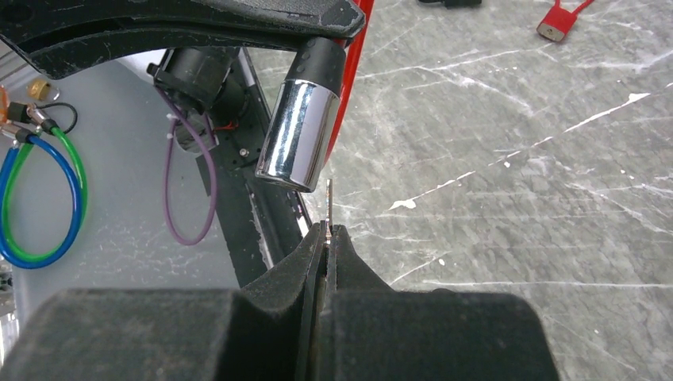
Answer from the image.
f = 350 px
| the point at column 283, row 156 to the point at column 55, row 198 dist (millimetres) | 641 |
| depth reading for the point at column 36, row 33 (millimetres) | 113 |
| the point at column 283, row 156 z-depth (millimetres) | 127 |
| depth of the point at column 359, row 248 (millimetres) | 440 |
| the point at column 652, row 250 depth value (millimetres) | 367 |
